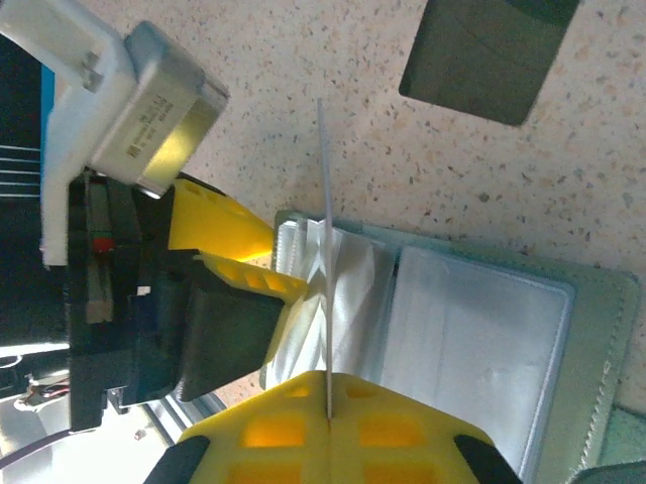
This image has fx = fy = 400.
dist the point at [554, 381] to the holder near [606, 333], in millimeters? Just the number. -> 22
Is the distance from the camera to the thin credit card near [325, 232] smaller than the distance from the camera to the holder near [606, 333]? Write 1 for yes and 0 for no. -> 0
Give me the direct distance from the thin credit card near [325, 232] to the point at [452, 55]. (Unit: millimeters) Just the number. -> 91
Ranking the point at [276, 255] and the point at [468, 184] by distance from the camera, which comes out farther? -> point at [276, 255]
How far away from the viewer does the point at [554, 381] sit, in millimeters? Just the number. -> 127
